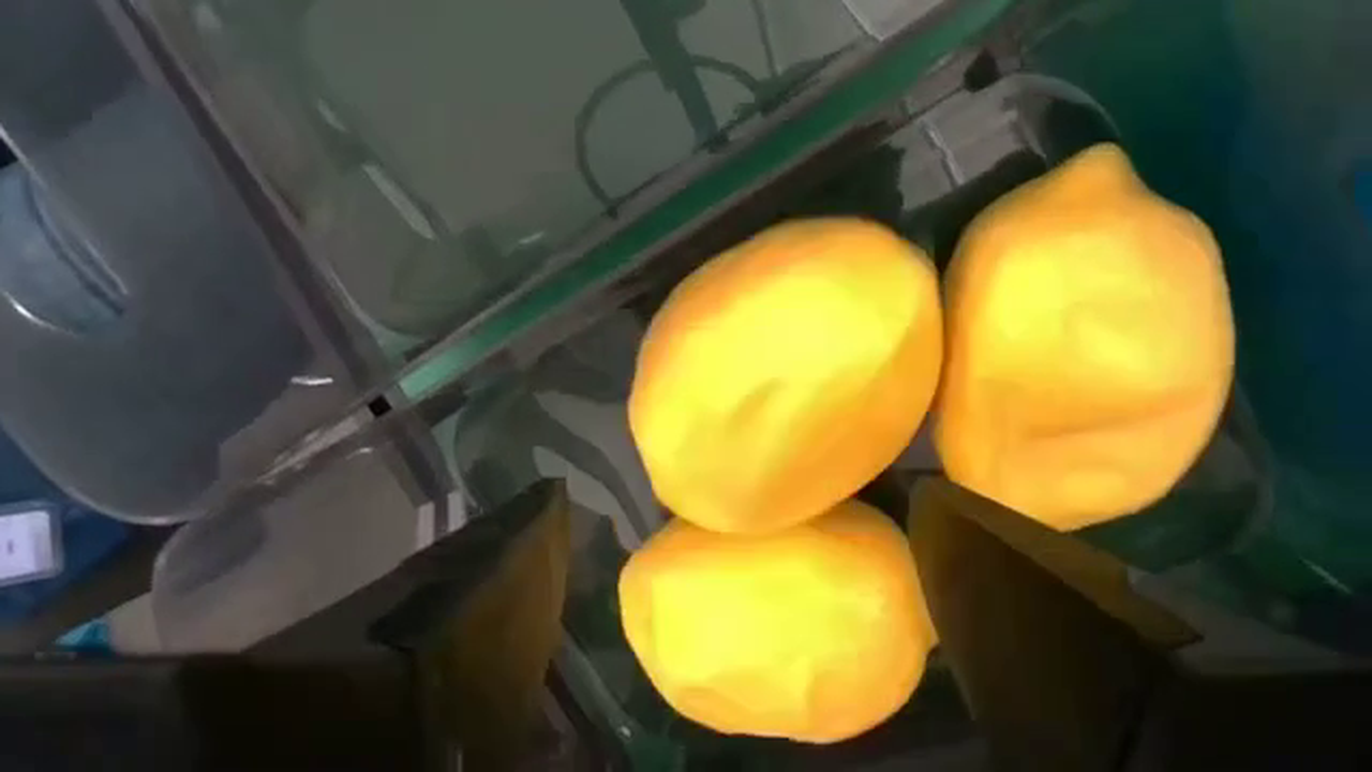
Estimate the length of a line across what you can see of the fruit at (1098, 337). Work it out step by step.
Real span ~ 4.7 cm
Opposite edges: (949, 326), (1233, 347)
Span in the image = sqrt((1233 - 949)**2 + (347 - 326)**2) = 285 px
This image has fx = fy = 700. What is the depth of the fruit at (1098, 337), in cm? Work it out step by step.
Depth = focal length * real span / span in the image = 700 * 4.7 / 285 = 11.5 cm
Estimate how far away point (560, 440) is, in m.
0.191
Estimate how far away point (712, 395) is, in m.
0.117
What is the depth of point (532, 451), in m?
0.194
